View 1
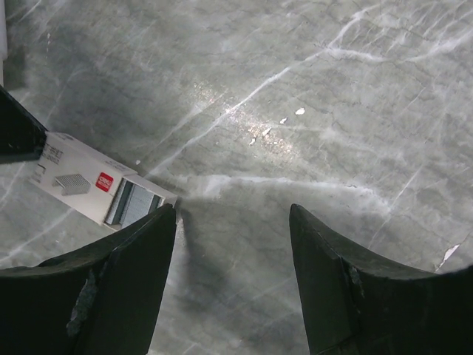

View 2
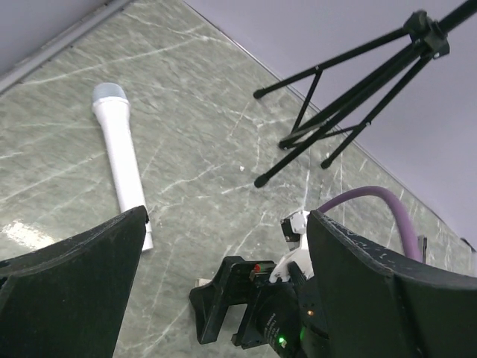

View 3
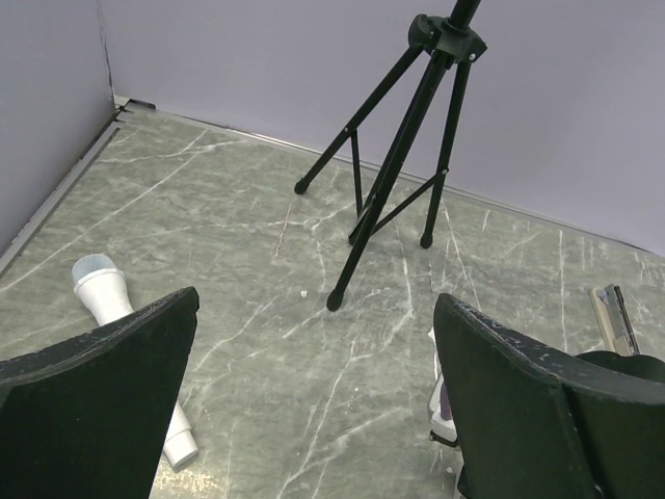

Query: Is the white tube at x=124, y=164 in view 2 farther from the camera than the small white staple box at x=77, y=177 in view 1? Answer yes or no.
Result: yes
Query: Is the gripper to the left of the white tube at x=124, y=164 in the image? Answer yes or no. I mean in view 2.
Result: no
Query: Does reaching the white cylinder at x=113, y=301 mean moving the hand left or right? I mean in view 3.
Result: left
